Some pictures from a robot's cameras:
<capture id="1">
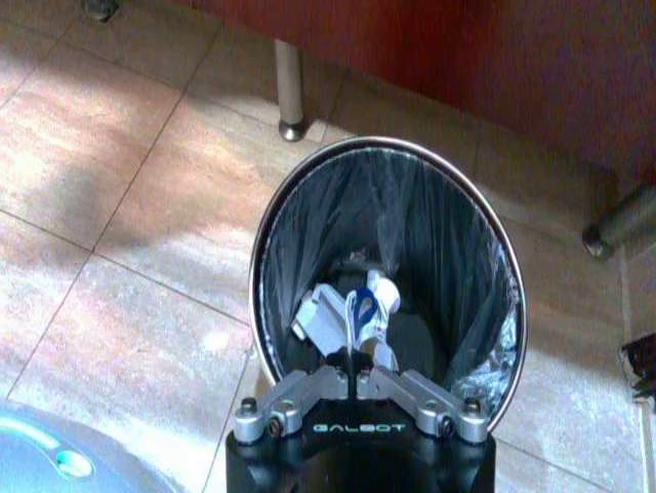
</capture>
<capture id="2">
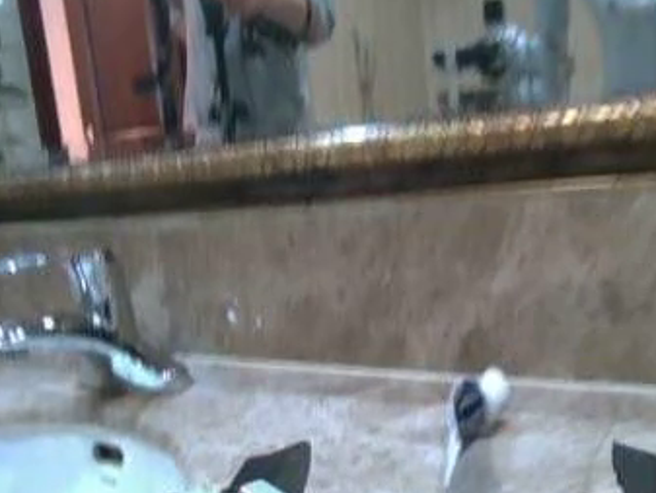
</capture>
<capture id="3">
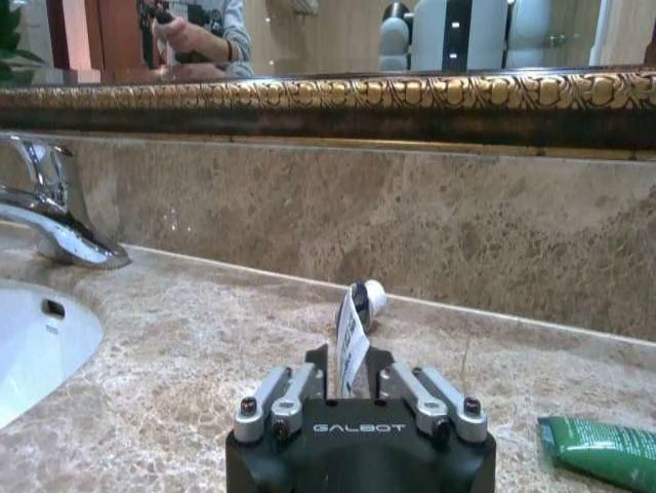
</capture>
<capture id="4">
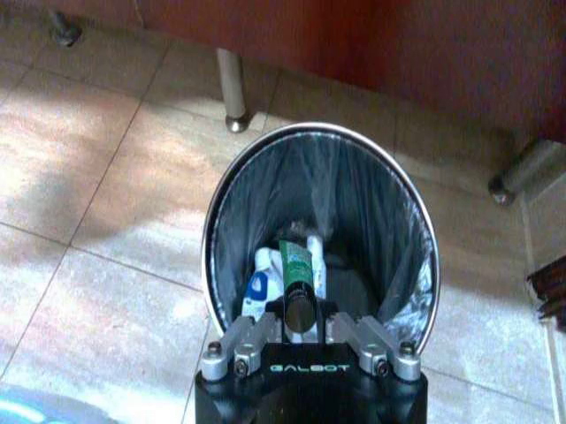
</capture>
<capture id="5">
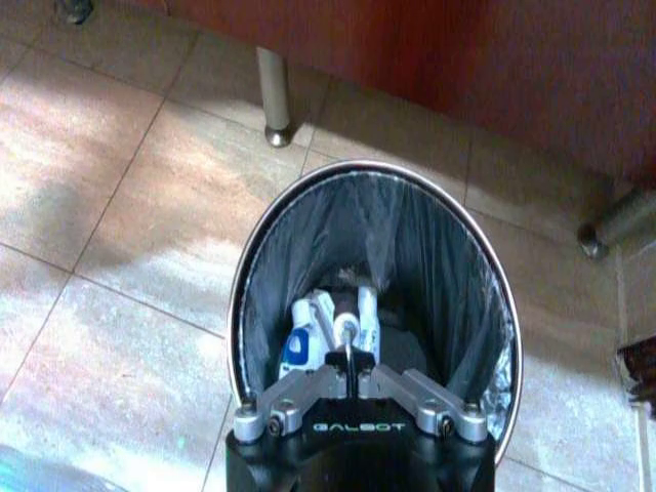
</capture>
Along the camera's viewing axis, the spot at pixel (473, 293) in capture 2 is 392 mm out.
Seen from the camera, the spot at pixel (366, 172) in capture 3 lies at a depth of 369 mm.
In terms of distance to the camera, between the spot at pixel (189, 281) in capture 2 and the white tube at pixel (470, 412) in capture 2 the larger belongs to the spot at pixel (189, 281) in capture 2.
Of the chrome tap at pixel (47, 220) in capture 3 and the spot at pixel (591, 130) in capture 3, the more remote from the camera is the chrome tap at pixel (47, 220) in capture 3.
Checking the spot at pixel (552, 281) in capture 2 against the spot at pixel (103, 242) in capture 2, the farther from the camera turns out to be the spot at pixel (103, 242) in capture 2.
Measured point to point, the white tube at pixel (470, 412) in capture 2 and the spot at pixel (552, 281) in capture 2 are 75 mm apart.
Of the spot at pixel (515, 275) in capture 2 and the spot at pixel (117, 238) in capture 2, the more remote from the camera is the spot at pixel (117, 238) in capture 2.
